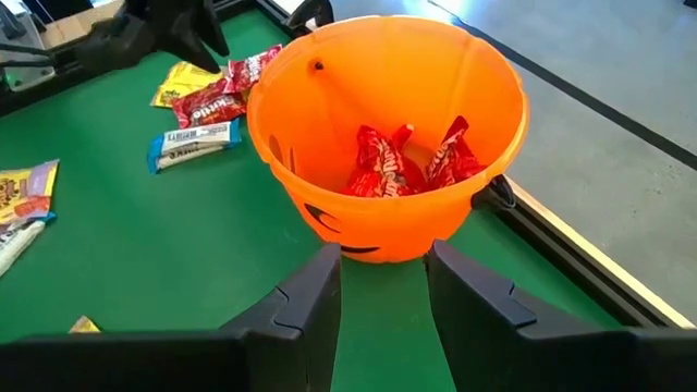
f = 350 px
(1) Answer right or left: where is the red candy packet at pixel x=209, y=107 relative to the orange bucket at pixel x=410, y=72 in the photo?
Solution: left
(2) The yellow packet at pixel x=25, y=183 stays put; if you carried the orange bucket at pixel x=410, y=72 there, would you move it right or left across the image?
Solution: left
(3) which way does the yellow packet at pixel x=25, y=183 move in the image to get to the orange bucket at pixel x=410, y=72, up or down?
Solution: up
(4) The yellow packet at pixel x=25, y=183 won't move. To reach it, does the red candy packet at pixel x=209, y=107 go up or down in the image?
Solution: down
